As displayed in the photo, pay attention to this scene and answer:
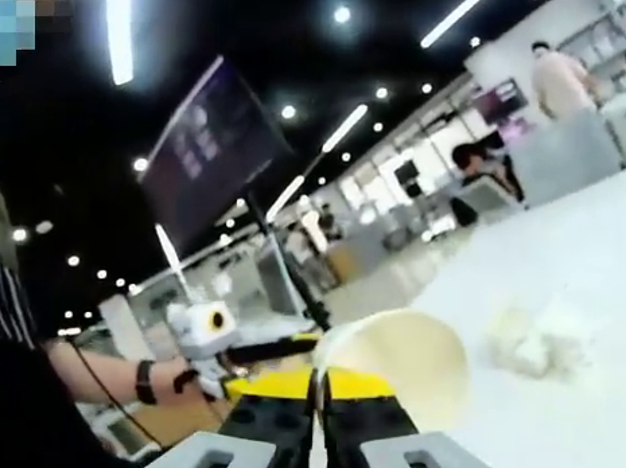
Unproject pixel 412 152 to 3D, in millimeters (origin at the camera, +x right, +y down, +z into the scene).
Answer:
(2143, -1769, 5746)

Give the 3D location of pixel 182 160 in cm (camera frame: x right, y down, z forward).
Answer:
(-38.3, -21.7, 76.0)

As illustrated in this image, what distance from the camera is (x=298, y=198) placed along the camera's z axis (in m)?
6.477

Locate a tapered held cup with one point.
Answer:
[403,365]

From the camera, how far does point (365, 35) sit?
2.904 m

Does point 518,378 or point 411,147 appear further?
point 411,147

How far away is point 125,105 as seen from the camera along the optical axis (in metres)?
2.118

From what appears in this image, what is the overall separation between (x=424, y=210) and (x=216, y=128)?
214.46 inches

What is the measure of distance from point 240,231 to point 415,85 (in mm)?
4742

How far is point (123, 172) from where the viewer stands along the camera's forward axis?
293.7 cm

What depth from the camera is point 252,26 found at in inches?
83.64

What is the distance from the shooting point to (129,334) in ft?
17.012

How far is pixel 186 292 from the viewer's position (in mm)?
5876

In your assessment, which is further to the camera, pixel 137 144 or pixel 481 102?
pixel 137 144

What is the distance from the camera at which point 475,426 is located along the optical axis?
26.9 centimetres

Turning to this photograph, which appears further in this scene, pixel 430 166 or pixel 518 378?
pixel 430 166

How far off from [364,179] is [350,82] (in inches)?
104.14

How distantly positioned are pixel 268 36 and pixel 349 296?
13.618 ft
